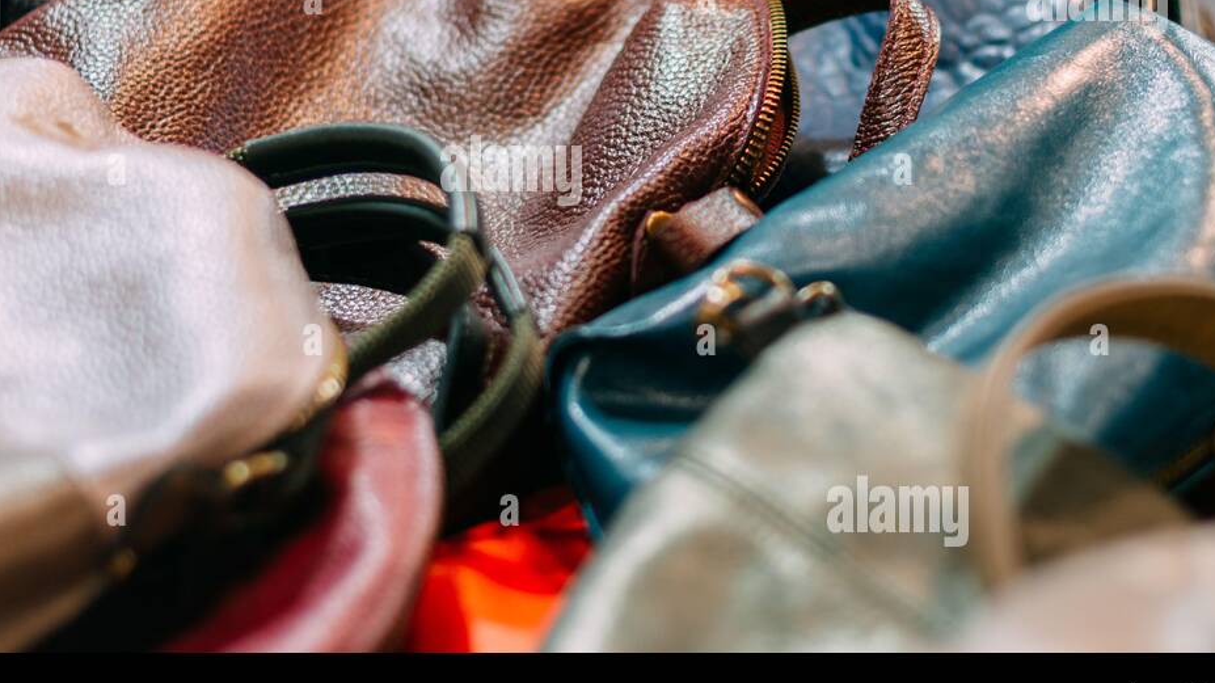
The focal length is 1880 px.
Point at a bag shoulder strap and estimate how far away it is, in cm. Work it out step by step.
Position in the image: (433, 285)
Edge pixels: (324, 127), (515, 430)
Apparent span = sqrt((515 - 324)^2 + (430 - 127)^2) = 358 px
Actual span: about 9.2 cm
Distance from the camera = focal length * actual span / apparent span = 1880 * 9.2 / 358 = 48.3 cm
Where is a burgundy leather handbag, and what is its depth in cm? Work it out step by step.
Position in the image: (345, 542)
Edge pixels: (273, 650), (426, 408)
Apparent span = sqrt((426 - 273)^2 + (650 - 408)^2) = 286 px
Actual span: about 6.6 cm
Distance from the camera = focal length * actual span / apparent span = 1880 * 6.6 / 286 = 43.4 cm
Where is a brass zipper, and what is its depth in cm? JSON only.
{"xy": [777, 75], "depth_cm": 54.2}
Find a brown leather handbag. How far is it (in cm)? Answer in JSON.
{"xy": [486, 66], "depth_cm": 59.5}
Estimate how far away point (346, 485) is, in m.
0.442
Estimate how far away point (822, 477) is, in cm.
41.5
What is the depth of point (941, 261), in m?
0.495
